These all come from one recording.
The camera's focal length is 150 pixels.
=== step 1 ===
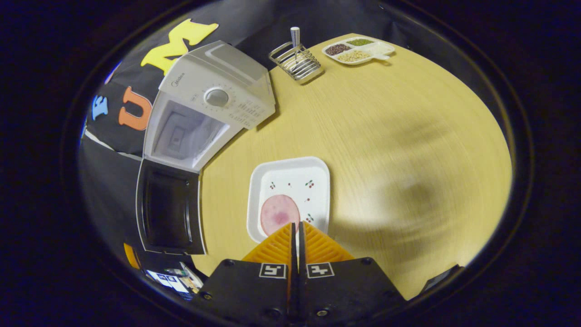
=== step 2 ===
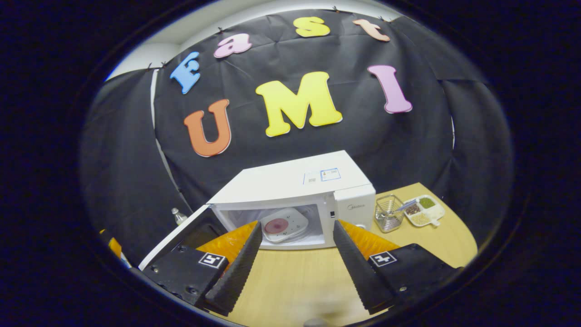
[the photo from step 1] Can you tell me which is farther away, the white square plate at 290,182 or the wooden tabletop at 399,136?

The white square plate

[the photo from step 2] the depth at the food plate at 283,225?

0.457 metres

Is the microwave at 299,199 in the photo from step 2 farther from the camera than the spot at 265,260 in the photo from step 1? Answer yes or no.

Yes

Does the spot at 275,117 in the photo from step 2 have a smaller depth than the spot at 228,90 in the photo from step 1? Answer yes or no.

No

